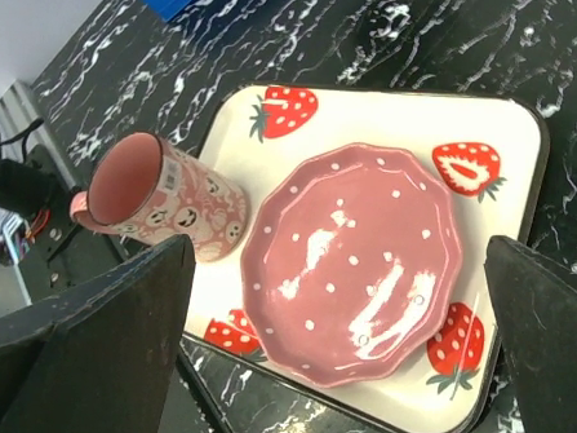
Is the pink plate at pixel (x=353, y=256)'s width bigger than 100 millimeters? Answer yes or no.
Yes.

Let me know the depth of the strawberry tray at pixel (x=484, y=144).
Approx. 406 millimeters.

